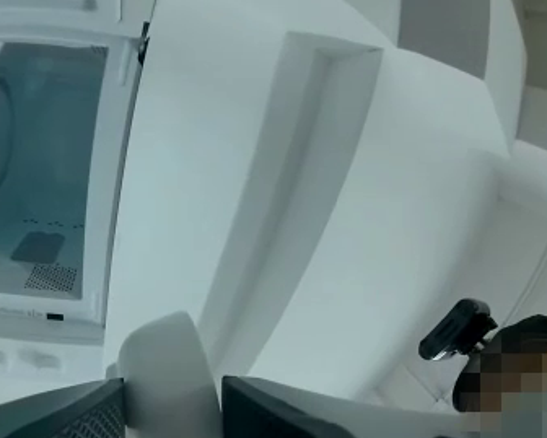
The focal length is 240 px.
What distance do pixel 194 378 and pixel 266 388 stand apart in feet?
0.11

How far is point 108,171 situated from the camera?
0.20 meters

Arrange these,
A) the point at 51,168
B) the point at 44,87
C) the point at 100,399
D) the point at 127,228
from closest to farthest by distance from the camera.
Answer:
the point at 100,399 → the point at 44,87 → the point at 51,168 → the point at 127,228

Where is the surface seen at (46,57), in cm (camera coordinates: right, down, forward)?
(-31.2, -27.2, 23.9)

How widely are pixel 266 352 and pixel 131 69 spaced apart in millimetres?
772

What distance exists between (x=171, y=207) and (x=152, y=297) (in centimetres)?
26.9

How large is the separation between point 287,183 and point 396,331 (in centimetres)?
114.2

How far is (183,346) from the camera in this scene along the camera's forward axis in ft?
0.33

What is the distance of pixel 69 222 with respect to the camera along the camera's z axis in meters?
0.37

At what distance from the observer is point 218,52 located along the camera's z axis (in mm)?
480

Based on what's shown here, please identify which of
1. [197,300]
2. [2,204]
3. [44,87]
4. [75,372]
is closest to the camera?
[75,372]

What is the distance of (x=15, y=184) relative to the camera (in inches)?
11.06

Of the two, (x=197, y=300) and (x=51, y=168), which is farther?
(x=197, y=300)

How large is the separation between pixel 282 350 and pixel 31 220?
794 millimetres

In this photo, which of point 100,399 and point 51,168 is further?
point 51,168

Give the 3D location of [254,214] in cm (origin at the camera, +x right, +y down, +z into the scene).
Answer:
(-4.9, -1.4, 67.9)

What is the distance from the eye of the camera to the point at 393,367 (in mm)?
1773

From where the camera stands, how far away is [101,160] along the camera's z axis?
0.620 feet

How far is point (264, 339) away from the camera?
0.70m

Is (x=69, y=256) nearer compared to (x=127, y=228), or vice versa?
(x=69, y=256)

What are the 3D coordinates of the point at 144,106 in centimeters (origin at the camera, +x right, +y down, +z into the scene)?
(-23.9, -23.6, 42.8)

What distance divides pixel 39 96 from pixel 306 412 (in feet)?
1.81

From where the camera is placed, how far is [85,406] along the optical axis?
53mm
